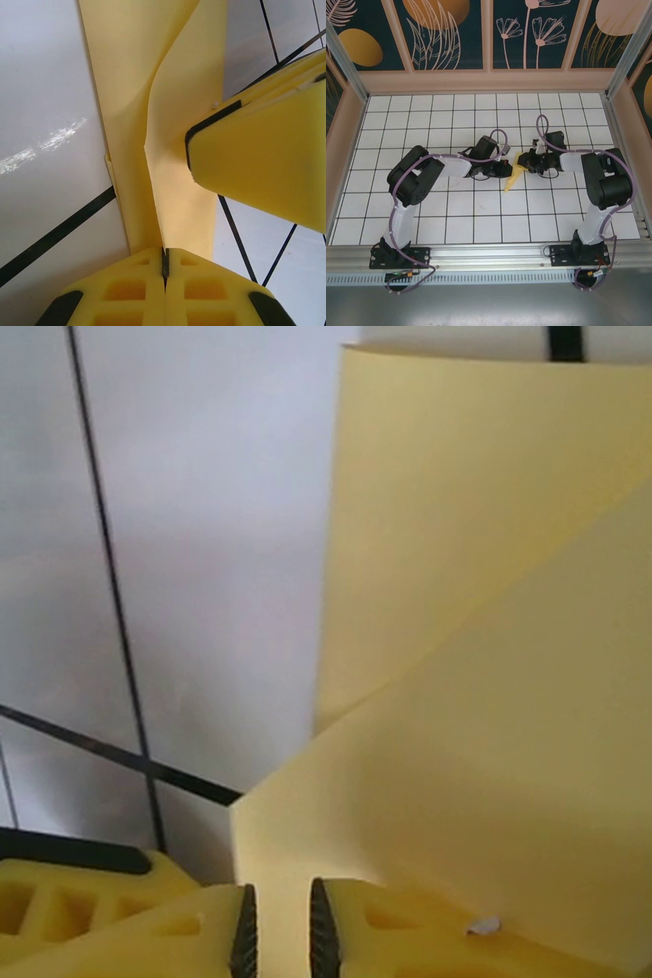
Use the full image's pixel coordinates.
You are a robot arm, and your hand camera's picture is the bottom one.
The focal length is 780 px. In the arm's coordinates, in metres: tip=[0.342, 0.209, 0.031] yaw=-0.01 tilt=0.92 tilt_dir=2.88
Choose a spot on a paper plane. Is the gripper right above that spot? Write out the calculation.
Paper plane: pixel (562, 689)
Going straight down, the gripper lands at: (402, 863)
Offset right in the picture ≈ 0.026 m
Offset up in the picture ≈ 0.033 m
Picture right, in the arm's axes = (cos(yaw), sin(yaw)) = (cos(-0.01), sin(-0.01)) = (1.000, -0.010)
Picture up, in the arm's axes = (-sin(yaw), cos(yaw)) = (0.010, 1.000)
Move = offset right · picture right + offset up · picture up = 0.026 · (1.000, -0.010) + 0.033 · (0.010, 1.000) = (0.026, 0.033) m
New position = tip + move = (0.342, 0.209) + (0.026, 0.033) = (0.368, 0.242) m
Length of the move = √(0.026² + 0.033²) = 0.042 m
Lined up (within 0.02 m)? 0.042 ≥ 0.02, so no
